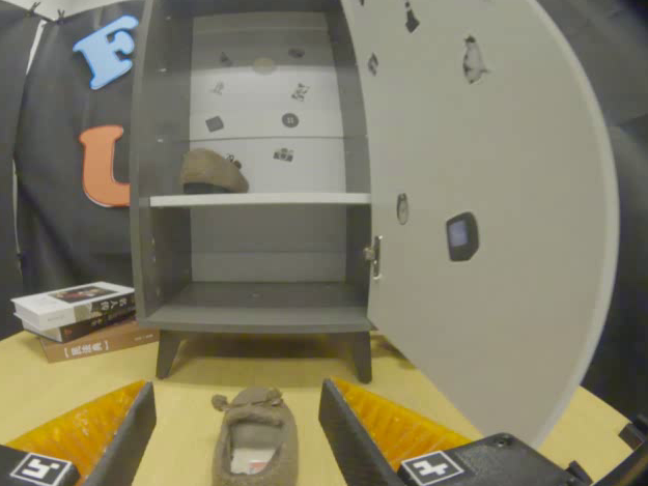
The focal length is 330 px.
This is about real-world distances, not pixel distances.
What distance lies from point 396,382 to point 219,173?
490mm

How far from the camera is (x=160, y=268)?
0.496 meters

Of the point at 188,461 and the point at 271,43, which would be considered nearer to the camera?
the point at 188,461

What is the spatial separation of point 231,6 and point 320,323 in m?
0.837

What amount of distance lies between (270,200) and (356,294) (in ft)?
0.895

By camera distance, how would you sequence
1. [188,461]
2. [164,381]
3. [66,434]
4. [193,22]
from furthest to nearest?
[193,22], [164,381], [188,461], [66,434]

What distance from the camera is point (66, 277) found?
2.756 feet

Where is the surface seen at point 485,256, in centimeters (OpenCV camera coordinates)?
(11.4, 0.9, 21.2)

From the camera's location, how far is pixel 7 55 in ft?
1.875

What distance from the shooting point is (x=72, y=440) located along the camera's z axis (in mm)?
67

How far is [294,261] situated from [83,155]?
2.534ft

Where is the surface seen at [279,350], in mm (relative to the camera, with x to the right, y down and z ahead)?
(-80, 246, 631)

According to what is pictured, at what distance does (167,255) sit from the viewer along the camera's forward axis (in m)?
0.528

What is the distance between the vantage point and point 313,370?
0.554 meters

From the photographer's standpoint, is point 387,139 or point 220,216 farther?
point 220,216

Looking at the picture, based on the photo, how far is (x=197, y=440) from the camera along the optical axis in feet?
1.062

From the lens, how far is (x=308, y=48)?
0.677 metres

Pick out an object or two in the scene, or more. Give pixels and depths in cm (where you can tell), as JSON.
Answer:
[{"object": "dark shoe cabinet", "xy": [255, 159], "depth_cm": 68.8}, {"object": "brown fuzzy slipper", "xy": [255, 455]}]
